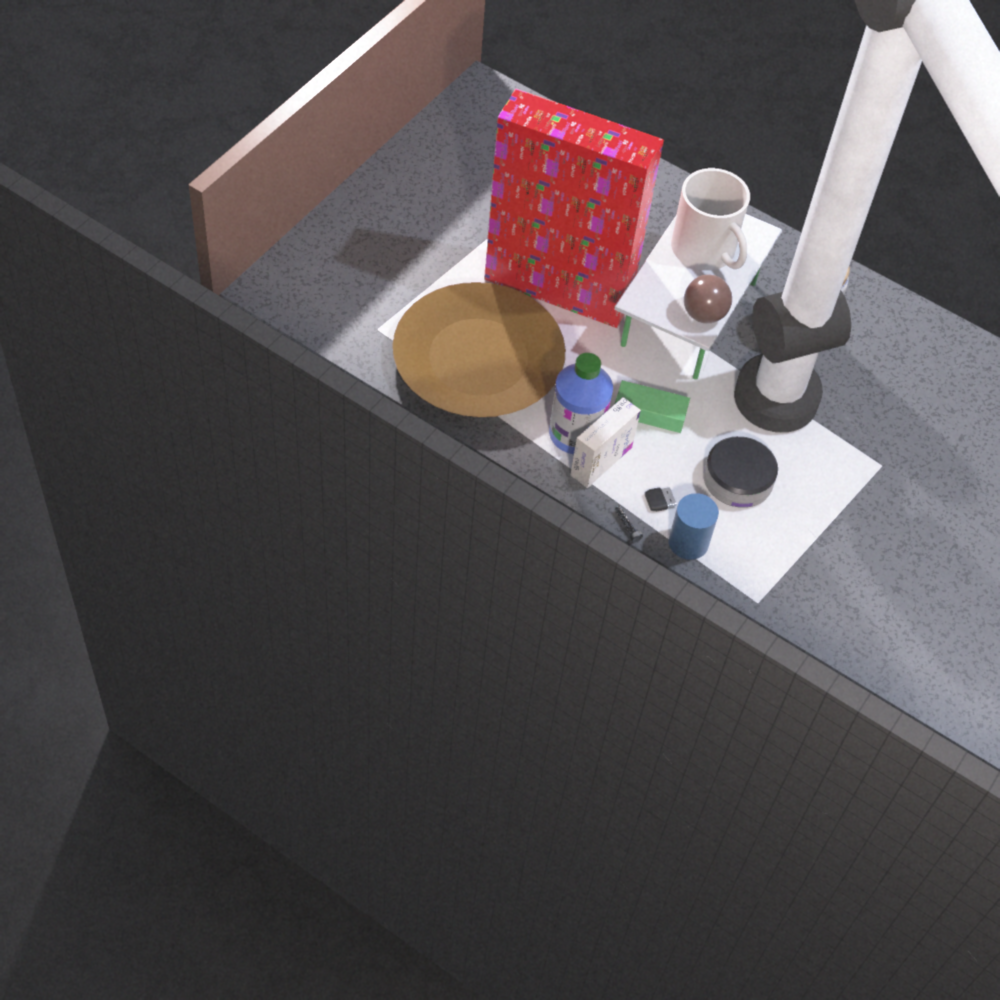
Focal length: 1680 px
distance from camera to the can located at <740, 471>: 198 centimeters
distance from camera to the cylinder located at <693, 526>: 189 centimeters
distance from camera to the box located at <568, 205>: 200 centimeters
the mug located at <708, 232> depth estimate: 203 centimeters
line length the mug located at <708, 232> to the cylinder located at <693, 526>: 38 centimeters
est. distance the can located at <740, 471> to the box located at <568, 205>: 38 centimeters
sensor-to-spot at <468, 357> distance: 209 centimeters
